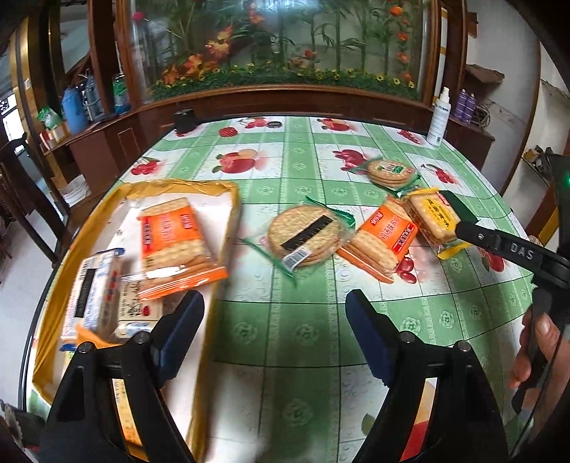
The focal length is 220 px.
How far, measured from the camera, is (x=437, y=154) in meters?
0.414

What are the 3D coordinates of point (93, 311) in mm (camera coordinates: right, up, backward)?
(-156, -67, -132)

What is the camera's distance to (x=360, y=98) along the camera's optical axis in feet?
3.252

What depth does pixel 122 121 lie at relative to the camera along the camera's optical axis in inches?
38.44

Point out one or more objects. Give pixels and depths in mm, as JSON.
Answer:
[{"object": "yellow box", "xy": [178, 187], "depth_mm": 261}, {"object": "blue-and-white pack", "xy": [96, 292], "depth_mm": 147}, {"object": "round cracker pack", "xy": [306, 235], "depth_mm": 211}, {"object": "orange cracker pack", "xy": [175, 246], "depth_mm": 167}]

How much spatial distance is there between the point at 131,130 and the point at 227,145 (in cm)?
112.1

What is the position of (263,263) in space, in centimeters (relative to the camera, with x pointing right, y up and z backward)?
(-1.1, -3.0, -22.0)

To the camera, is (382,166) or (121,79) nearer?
(382,166)

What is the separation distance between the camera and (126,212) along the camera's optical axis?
0.270 metres

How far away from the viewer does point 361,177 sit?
12.78 inches

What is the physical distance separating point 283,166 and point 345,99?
38.76 inches

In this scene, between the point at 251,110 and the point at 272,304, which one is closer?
the point at 272,304

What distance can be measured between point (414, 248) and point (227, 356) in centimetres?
23.0

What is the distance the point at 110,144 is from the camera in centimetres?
100.1

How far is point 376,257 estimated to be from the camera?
0.642 ft

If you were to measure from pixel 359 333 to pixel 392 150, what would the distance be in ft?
1.448

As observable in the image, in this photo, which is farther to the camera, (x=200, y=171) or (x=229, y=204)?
(x=200, y=171)

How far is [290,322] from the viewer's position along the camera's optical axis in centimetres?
17.7
